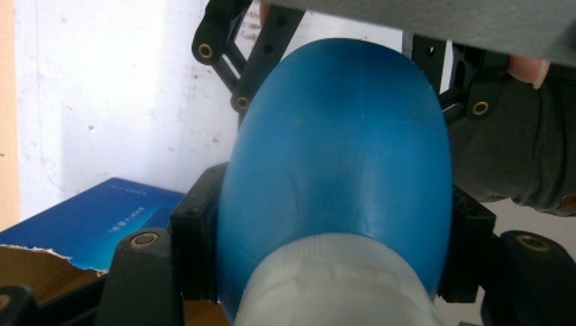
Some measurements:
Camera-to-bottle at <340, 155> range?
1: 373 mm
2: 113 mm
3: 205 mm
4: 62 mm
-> 4
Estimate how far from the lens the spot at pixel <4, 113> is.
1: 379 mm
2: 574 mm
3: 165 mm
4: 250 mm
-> 1
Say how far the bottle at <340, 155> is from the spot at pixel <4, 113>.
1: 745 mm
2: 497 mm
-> 2
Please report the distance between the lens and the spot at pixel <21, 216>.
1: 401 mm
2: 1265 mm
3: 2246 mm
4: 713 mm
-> 1
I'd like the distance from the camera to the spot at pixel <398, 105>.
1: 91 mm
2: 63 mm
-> 2
